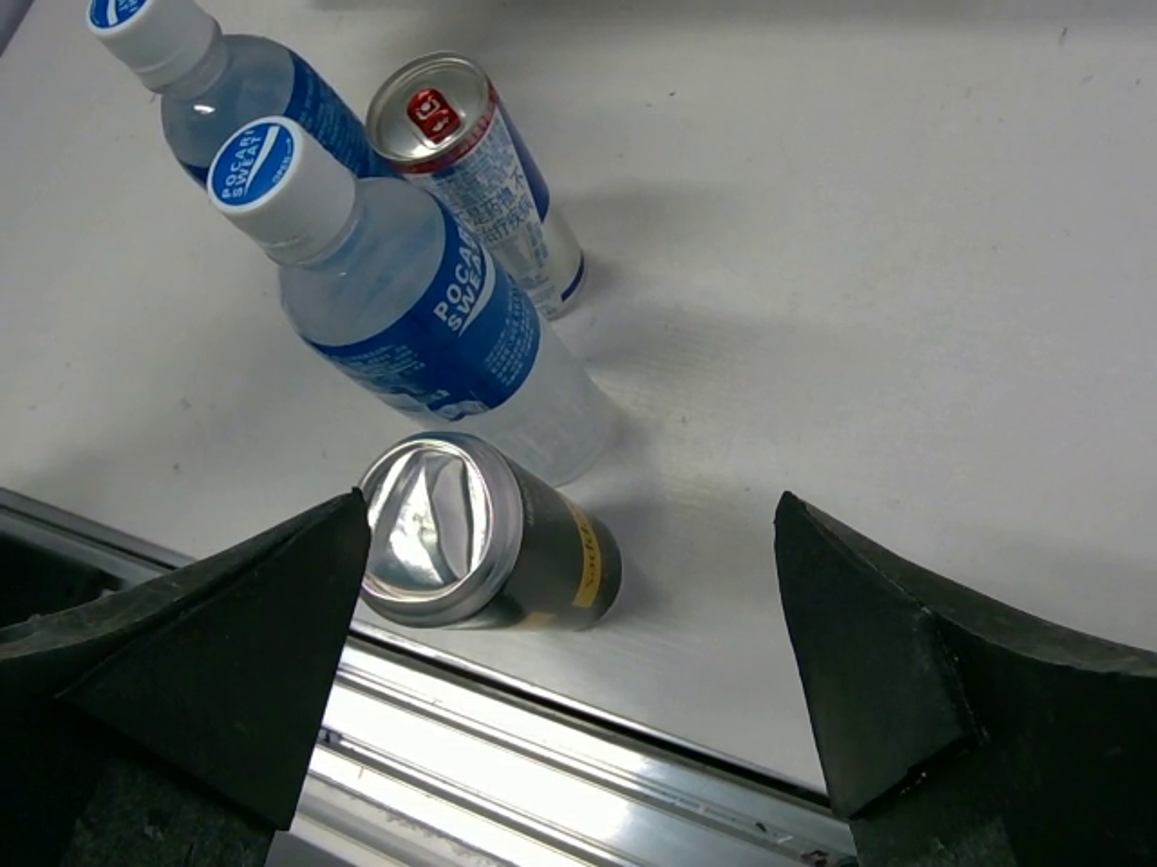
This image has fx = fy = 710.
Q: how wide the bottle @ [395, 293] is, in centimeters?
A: Approximately 5.8 centimetres.
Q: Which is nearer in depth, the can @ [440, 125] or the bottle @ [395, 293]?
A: The bottle.
